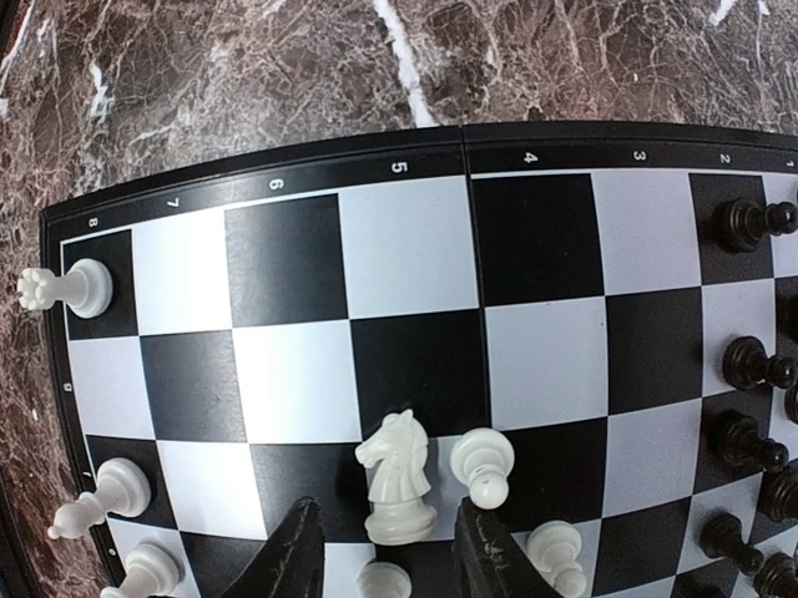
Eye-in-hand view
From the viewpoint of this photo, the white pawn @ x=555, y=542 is 94 millimeters away.
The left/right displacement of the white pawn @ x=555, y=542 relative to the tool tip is 44 millimeters right.
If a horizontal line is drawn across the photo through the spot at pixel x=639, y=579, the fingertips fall above it.
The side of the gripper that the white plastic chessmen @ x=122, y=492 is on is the left.
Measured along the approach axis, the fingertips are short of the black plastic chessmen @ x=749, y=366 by 9 millimeters.
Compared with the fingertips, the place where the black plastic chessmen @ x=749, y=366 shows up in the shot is higher.
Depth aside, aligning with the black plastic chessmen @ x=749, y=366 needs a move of 98 millimeters right and 33 millimeters up.
